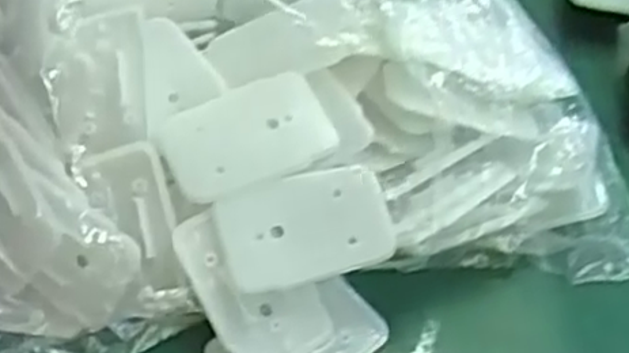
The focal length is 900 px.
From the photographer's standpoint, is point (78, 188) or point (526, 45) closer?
point (78, 188)

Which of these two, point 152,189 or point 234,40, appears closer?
point 152,189

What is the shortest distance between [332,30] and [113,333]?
0.153 meters

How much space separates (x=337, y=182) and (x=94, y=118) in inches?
4.16

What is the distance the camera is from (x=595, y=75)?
51.5cm

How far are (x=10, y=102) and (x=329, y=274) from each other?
0.153 metres

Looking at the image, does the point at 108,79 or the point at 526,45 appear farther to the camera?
the point at 526,45

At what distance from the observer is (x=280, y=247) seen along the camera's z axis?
35.8 centimetres

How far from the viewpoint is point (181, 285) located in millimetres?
350

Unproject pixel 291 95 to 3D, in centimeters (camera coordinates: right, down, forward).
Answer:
(-1.0, -3.3, 37.3)

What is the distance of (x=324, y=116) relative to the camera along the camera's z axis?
1.223ft

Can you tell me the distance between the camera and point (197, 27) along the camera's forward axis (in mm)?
426

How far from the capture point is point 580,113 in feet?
1.347

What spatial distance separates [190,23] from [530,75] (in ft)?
0.510

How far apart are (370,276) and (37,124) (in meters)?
0.154

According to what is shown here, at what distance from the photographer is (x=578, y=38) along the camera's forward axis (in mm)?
527

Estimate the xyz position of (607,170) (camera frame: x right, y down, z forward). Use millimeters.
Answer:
(125, -3, 406)

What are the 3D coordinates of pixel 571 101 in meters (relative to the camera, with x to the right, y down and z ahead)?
(0.111, -0.033, 0.411)

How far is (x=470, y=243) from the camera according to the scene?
1.278 feet

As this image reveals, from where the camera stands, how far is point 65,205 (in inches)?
13.82

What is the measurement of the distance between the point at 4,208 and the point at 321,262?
5.09 inches
